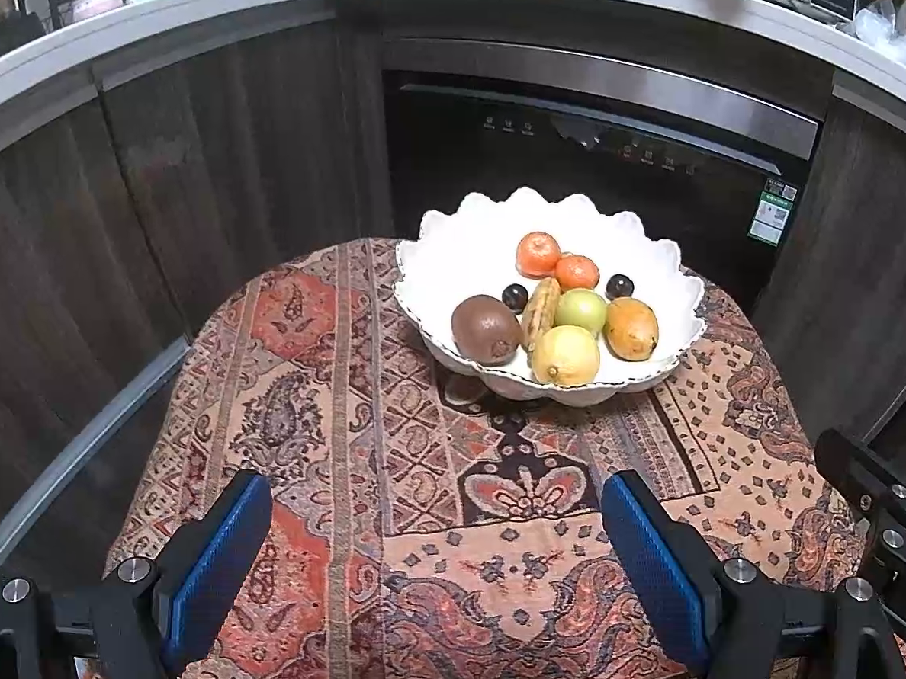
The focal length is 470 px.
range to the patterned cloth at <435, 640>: 249mm
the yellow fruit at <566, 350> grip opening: 54mm
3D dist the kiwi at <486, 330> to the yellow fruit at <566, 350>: 69mm
